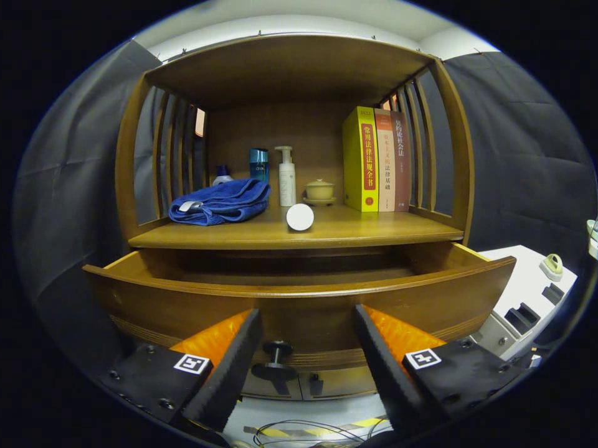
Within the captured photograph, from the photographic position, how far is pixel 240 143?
0.538 metres

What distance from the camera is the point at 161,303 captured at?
0.141 metres

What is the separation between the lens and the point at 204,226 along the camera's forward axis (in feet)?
1.083

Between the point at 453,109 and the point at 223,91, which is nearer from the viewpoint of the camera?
the point at 453,109

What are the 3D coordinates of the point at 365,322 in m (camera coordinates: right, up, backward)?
(0.043, -0.073, -0.113)

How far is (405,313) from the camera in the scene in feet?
0.451

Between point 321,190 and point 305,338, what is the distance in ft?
1.349

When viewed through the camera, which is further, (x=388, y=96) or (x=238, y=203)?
(x=388, y=96)

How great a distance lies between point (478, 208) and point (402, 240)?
110.1cm

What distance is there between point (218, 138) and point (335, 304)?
60.3 centimetres

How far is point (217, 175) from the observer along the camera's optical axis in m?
0.530

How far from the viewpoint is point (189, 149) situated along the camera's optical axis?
0.439m

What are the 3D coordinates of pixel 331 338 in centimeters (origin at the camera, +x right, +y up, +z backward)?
(2.6, -10.8, -14.2)

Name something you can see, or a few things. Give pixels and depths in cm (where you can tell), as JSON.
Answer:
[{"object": "countertop", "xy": [375, 233], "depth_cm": 25.2}, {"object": "folded blue towel", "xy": [219, 203], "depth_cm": 33.6}, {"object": "small lidded cup", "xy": [319, 190], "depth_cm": 49.6}, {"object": "dark round knob", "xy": [276, 358]}, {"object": "teal bottle", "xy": [258, 165], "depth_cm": 50.0}, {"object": "white pump bottle", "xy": [286, 177], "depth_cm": 52.0}]

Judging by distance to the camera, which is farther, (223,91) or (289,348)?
(223,91)

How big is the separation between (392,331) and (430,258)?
0.866ft

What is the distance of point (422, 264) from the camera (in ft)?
1.057

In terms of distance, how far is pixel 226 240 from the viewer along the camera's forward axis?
0.245 meters
